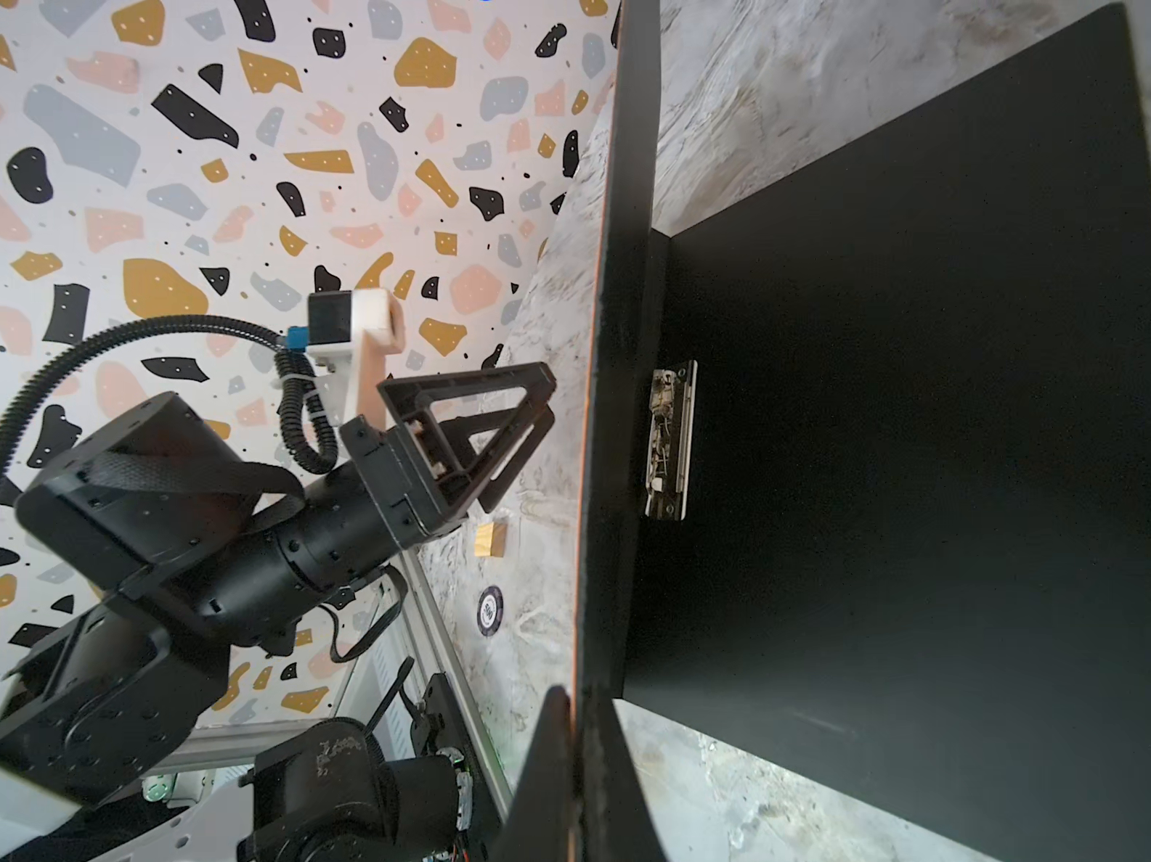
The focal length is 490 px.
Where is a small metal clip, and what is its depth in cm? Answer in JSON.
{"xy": [672, 441], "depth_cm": 31.1}
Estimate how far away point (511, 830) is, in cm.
6.1
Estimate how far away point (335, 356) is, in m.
0.27
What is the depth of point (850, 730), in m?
0.20
